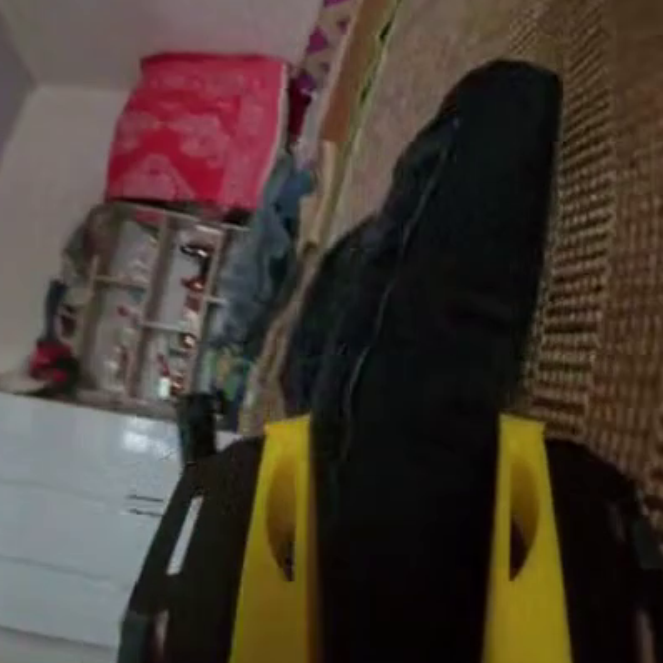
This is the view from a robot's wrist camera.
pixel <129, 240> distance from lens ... 9.9 ft.
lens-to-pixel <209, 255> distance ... 9.9 ft.
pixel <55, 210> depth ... 9.5 ft.
